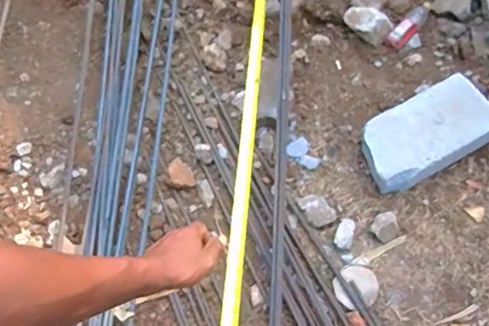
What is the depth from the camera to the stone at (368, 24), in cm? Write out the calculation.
Edges: (349, 8), (386, 38)
True size across the view ≈ 15.4 cm
Size in the image = √((386 − 349)² + (38 − 8)²) = 48 px
Focal length ≈ 490 px
Depth = focal length × true size / size in the image = 490 × 15.4 / 48 = 157.2 cm
